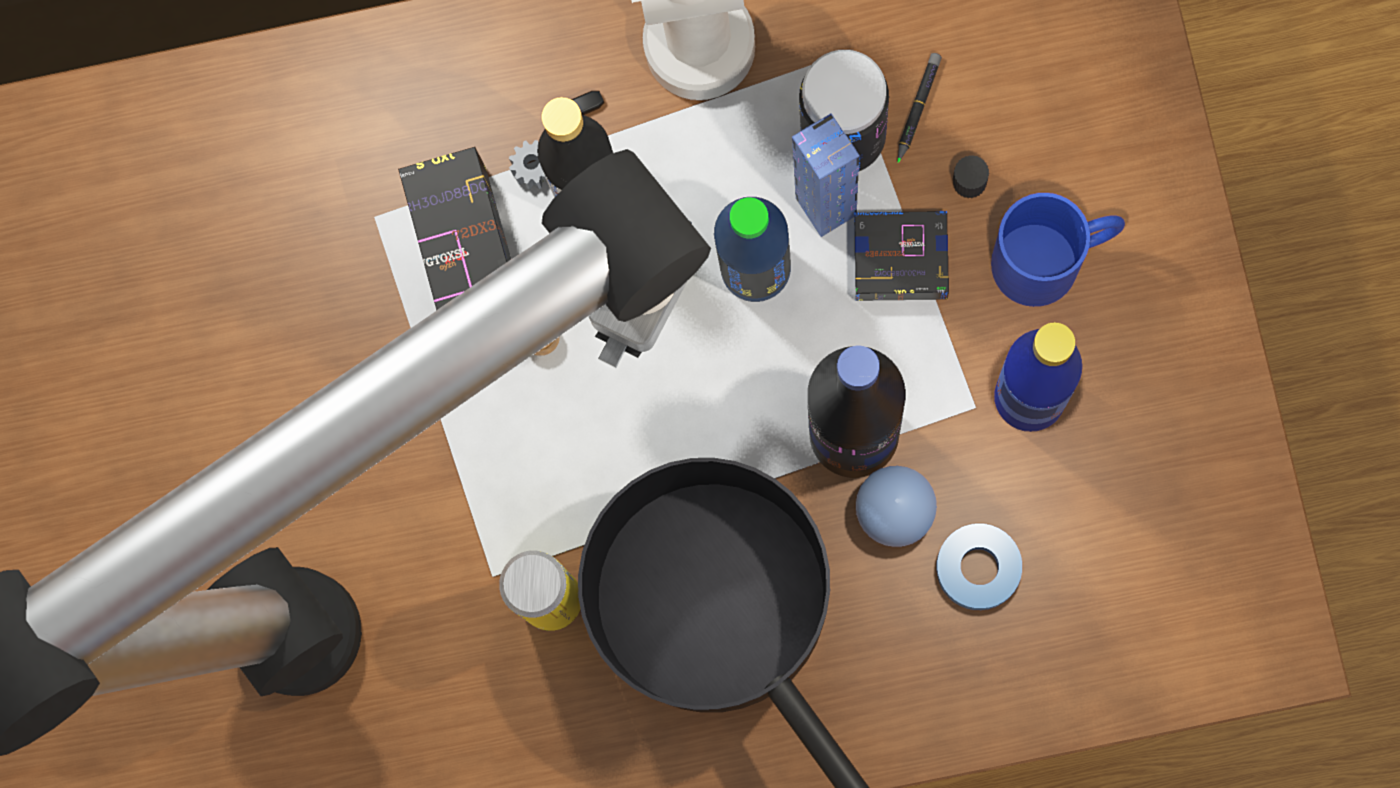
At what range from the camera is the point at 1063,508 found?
2020mm

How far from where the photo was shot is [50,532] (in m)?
2.06

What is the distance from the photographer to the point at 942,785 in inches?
107.49

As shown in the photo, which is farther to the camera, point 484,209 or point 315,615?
point 484,209

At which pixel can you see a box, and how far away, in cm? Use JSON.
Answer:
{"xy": [454, 222], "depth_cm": 202.3}

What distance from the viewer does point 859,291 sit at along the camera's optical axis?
79.96 inches

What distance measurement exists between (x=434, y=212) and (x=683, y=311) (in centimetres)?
22.8

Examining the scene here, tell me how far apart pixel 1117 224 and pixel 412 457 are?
2.045 feet

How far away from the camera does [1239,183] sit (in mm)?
2836

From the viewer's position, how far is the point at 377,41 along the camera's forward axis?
212.6 cm

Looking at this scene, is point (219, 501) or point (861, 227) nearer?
point (219, 501)

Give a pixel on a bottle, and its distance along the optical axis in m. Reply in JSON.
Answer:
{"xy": [1038, 378], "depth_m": 1.868}

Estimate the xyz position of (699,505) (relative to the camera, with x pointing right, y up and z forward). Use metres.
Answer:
(0.000, -0.094, 2.031)

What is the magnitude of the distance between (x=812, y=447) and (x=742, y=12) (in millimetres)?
381

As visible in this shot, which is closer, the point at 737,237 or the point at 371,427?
the point at 371,427

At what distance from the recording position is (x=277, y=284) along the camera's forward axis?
209.1 cm

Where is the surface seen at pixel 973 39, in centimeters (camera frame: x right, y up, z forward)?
(23.8, 30.8, 209.7)

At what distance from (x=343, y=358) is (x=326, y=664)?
0.27 metres

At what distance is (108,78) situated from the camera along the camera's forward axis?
2133 millimetres
